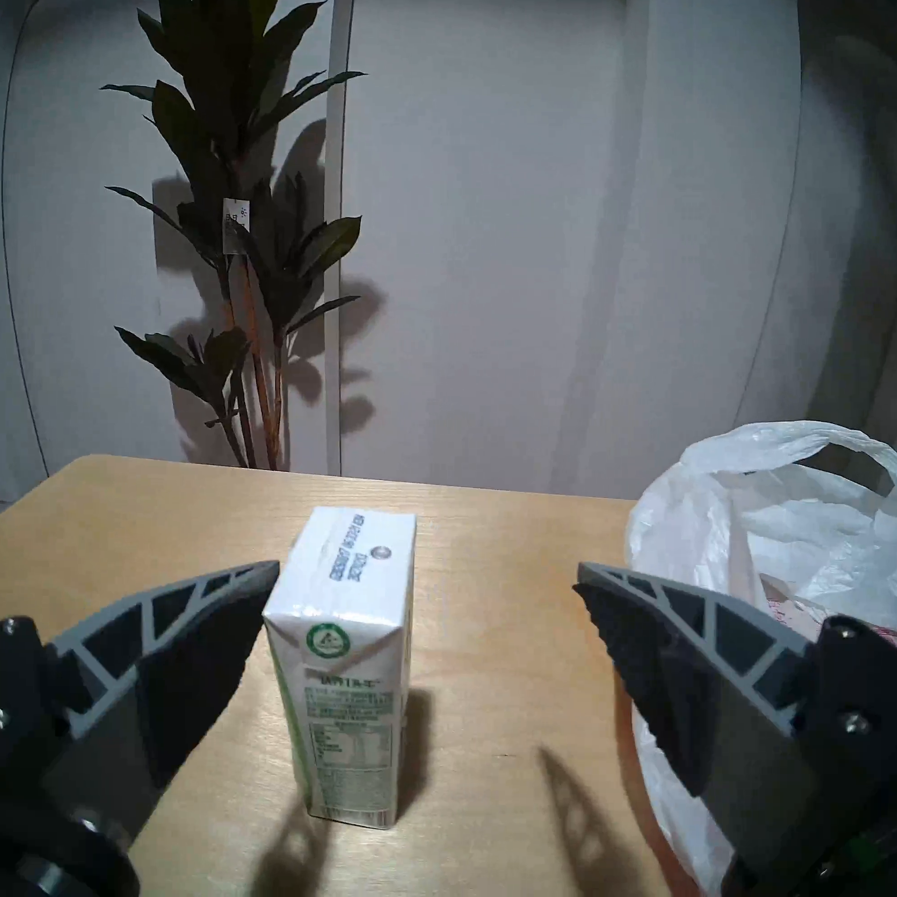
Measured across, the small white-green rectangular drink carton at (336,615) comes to 3.5 centimeters.
